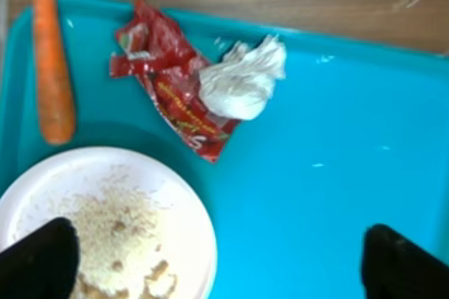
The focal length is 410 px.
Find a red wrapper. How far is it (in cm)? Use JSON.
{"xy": [162, 60], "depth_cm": 32.2}
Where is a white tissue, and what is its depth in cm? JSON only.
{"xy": [238, 81], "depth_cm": 32.2}
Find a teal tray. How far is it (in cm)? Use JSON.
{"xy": [359, 152], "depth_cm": 37.2}
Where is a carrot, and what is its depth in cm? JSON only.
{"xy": [56, 95], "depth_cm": 31.3}
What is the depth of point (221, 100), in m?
0.32
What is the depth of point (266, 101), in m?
0.36
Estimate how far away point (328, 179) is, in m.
0.37
